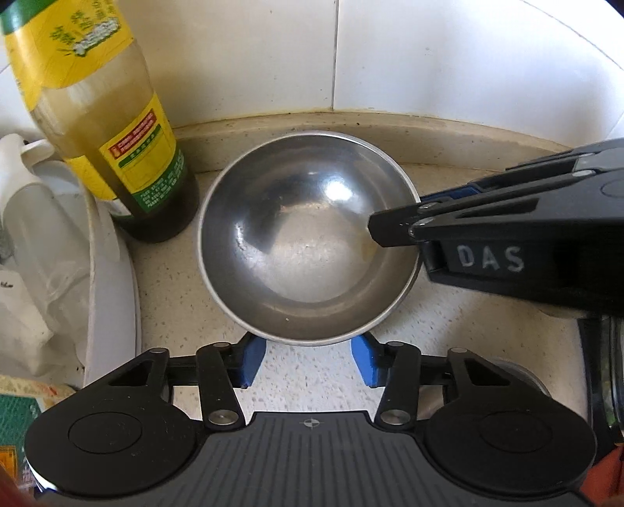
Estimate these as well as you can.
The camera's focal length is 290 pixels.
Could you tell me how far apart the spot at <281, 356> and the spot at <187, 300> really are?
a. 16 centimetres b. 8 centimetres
b
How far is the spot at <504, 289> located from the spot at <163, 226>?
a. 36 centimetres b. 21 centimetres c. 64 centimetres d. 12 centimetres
b
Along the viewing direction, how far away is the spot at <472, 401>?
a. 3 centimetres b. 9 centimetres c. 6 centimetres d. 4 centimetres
c
